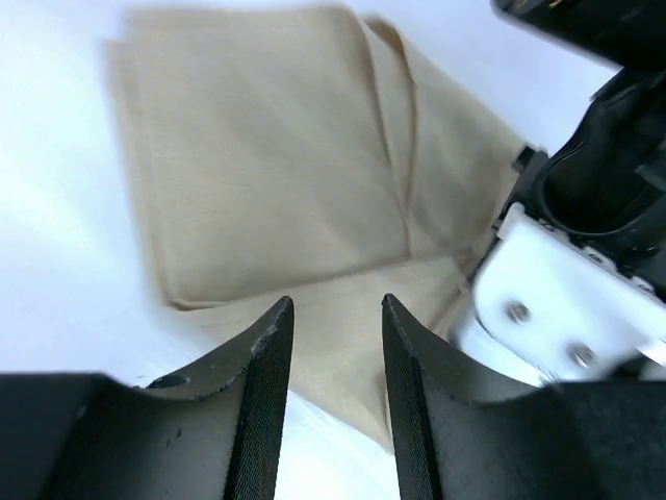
the cloth at pixel (308, 164) depth value: 0.263 meters.
lateral move to align with the cloth at pixel (308, 164): 0.018 meters left.
